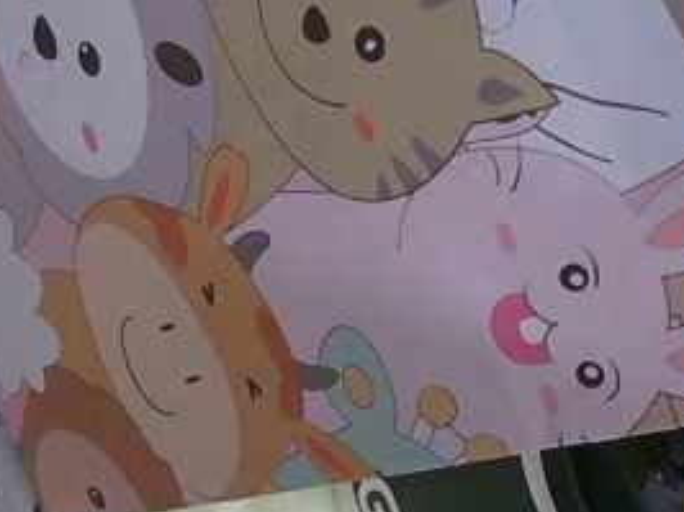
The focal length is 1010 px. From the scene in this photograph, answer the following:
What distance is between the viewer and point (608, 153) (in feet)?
0.387

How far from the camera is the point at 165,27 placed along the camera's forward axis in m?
0.153

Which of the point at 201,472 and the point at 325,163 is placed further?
the point at 201,472

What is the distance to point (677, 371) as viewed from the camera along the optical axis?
0.398 feet

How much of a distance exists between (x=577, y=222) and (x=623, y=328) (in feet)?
0.046

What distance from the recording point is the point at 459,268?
0.135 meters

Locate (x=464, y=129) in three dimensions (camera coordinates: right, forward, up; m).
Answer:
(0.015, 0.128, 0.015)

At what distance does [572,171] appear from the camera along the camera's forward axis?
0.121 meters

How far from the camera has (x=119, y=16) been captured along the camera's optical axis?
158mm

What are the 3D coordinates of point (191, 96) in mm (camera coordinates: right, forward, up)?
(-22, 153, 23)

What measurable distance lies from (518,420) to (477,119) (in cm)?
4.1

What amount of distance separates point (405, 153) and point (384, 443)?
46mm

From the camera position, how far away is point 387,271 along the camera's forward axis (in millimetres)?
142

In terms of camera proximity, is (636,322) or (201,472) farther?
(201,472)

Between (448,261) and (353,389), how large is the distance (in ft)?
0.095

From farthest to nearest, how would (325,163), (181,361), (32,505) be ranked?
(32,505) > (181,361) > (325,163)

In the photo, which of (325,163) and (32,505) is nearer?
(325,163)

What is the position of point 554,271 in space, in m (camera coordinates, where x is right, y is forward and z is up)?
(0.026, 0.127, -0.002)

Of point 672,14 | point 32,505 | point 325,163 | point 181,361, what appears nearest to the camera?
point 672,14

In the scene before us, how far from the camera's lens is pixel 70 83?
171 millimetres

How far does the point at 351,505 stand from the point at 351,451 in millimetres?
223

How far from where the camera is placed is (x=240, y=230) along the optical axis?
0.156 meters

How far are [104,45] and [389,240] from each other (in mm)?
59
